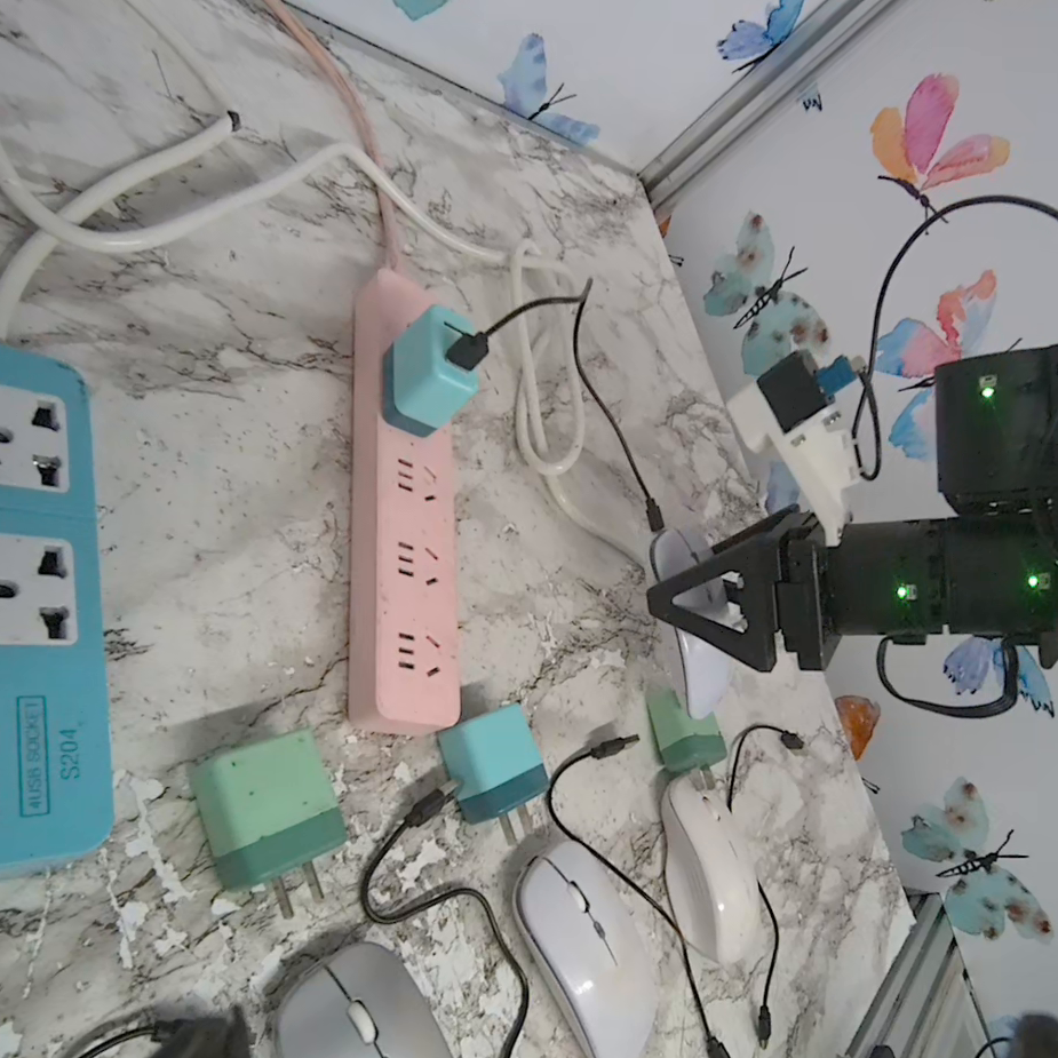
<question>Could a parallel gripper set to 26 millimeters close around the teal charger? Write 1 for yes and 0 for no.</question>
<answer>0</answer>
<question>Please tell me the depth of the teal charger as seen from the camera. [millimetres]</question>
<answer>352 millimeters</answer>
